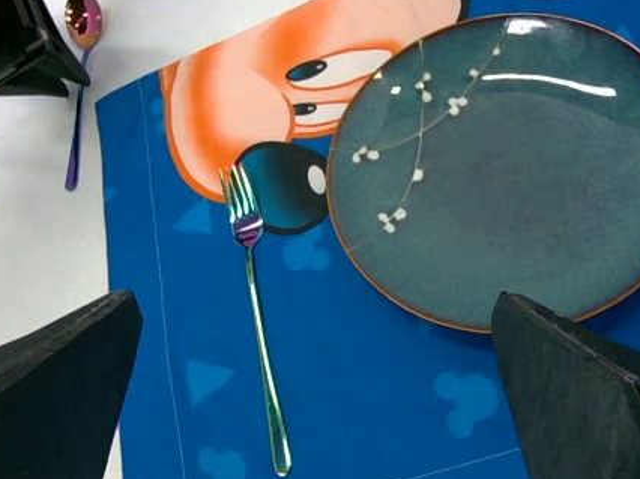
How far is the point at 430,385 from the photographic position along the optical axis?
34.0 centimetres

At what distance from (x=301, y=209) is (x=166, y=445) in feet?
0.583

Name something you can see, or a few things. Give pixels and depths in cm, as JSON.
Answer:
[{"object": "blue cartoon-mouse placemat", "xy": [362, 448], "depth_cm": 34.0}, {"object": "fork", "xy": [259, 313], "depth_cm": 39.3}, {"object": "dark teal plate", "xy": [520, 162], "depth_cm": 36.6}]

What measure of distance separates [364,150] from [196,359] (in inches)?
7.02

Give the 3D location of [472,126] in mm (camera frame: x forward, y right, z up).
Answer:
(386, 100, 74)

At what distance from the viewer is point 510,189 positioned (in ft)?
1.186

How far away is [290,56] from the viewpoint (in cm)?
46.8

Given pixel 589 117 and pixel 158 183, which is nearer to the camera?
pixel 589 117

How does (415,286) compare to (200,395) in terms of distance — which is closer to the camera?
(415,286)

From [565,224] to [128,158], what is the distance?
338 mm

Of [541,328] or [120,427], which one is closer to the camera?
[541,328]

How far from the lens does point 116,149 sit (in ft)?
1.620

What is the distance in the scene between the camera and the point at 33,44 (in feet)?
1.470

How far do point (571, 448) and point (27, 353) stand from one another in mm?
94

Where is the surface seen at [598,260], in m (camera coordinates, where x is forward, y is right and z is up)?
(0.322, 0.151, -0.011)

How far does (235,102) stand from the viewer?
46.8cm

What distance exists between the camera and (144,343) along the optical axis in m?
0.413

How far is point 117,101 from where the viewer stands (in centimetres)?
51.4
